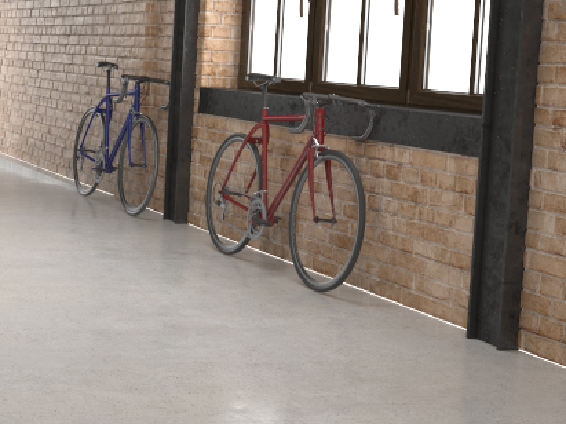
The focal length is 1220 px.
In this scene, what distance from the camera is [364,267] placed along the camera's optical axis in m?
6.17

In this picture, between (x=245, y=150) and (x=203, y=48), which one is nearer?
(x=245, y=150)

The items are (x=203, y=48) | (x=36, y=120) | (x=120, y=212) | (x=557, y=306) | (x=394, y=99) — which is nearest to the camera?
(x=557, y=306)

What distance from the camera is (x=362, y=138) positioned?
6122 mm

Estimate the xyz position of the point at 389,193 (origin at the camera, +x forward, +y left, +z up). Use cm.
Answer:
(597, -50, 9)

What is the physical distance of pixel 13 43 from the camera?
1207cm

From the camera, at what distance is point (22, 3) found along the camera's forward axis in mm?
11769

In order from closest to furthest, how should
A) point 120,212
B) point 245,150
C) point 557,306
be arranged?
point 557,306, point 245,150, point 120,212

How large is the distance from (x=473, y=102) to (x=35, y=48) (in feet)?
21.4

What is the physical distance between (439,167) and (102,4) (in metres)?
4.84

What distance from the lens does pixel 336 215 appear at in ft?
21.1

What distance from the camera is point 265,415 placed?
12.9ft

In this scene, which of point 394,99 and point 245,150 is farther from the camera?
point 245,150

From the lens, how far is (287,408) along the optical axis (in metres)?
4.02

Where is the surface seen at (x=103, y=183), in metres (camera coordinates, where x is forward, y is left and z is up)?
(9.60, 1.42, 0.22)

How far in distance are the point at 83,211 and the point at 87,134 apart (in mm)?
1713

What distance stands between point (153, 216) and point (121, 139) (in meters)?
0.67

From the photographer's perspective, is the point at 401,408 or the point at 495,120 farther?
the point at 495,120

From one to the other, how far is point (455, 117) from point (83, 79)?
525 centimetres

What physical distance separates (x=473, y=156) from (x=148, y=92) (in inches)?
152

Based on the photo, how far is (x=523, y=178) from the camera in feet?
16.5

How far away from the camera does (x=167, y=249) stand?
7.00m

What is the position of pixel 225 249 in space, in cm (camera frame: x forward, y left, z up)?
(698, 33, -21)
